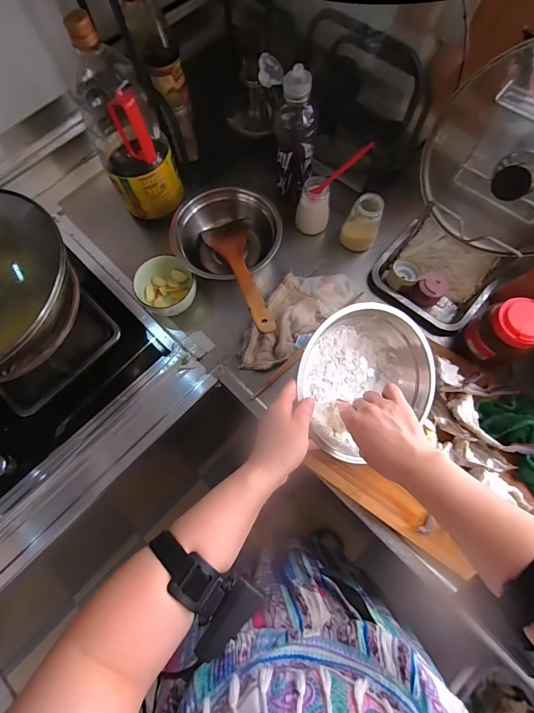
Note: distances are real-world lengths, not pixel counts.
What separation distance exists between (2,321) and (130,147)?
35.7cm

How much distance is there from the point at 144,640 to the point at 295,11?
0.915 metres

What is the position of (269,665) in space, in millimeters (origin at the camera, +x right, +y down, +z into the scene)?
(2, 287, 300)

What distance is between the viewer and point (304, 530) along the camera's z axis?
4.123 ft

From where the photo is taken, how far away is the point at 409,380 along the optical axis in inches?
20.43

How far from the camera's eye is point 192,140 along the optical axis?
2.189 ft

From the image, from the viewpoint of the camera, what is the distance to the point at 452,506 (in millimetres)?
299

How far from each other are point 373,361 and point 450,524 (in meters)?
0.267

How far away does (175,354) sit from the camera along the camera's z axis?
22.62 inches

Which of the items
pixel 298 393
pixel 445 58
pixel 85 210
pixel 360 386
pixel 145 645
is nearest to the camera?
pixel 145 645

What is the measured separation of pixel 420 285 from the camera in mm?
589

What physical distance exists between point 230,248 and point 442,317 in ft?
1.324

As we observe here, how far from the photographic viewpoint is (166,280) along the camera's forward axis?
0.620 meters

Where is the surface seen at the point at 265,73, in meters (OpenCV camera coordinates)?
(-0.003, -0.407, 0.485)

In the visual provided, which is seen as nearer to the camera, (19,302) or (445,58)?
(19,302)

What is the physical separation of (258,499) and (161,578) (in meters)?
0.107

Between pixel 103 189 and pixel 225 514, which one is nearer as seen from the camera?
pixel 225 514

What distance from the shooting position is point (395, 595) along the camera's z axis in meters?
1.101

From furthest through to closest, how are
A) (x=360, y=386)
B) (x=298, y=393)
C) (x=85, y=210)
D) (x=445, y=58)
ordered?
(x=85, y=210) → (x=445, y=58) → (x=360, y=386) → (x=298, y=393)

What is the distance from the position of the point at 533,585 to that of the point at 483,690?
1.584 feet

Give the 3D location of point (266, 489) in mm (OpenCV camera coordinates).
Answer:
(-1, 135, 330)

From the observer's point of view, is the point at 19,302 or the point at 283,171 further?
the point at 283,171

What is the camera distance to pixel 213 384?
1.860 feet
